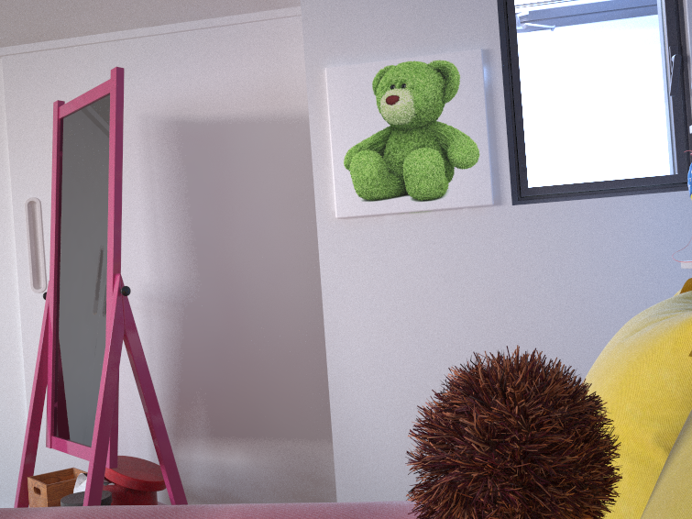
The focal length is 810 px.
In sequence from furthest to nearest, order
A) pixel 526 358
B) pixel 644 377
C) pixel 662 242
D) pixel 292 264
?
pixel 292 264 > pixel 662 242 > pixel 644 377 > pixel 526 358

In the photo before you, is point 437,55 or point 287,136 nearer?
point 437,55

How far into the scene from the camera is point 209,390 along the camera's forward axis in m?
2.82

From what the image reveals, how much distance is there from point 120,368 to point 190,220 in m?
0.59

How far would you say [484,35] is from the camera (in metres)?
2.34

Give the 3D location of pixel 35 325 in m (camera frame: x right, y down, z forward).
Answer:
(-1.14, 0.24, 2.91)

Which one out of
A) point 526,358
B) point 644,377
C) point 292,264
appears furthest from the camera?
point 292,264

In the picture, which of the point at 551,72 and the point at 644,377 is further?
the point at 551,72

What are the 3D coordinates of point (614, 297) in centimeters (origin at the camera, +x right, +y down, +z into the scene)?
(74, 11, 228)

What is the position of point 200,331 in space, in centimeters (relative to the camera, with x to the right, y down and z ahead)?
(-51, 25, 283)

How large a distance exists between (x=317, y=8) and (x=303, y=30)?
2.9 inches

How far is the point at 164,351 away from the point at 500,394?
2.35 m

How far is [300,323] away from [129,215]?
727 mm

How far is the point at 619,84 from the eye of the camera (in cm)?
234

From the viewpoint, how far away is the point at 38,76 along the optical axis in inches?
115

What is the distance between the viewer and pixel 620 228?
228 cm

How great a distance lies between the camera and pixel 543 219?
231 centimetres

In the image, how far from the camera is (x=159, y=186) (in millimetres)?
2847

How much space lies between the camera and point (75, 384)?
8.03 feet

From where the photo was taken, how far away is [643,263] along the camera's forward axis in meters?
2.27

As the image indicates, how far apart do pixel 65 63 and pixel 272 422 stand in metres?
1.49

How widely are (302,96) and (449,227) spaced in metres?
0.78

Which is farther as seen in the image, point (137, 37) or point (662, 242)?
point (137, 37)
